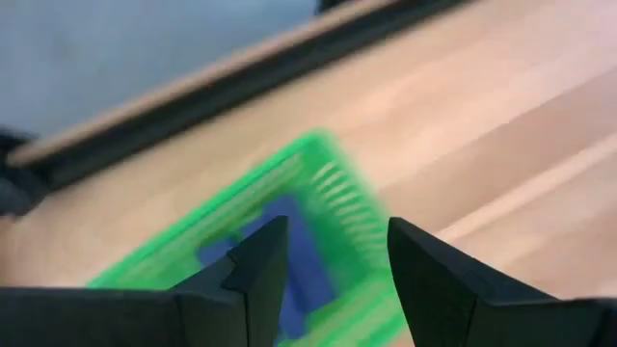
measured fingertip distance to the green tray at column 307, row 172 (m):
0.089
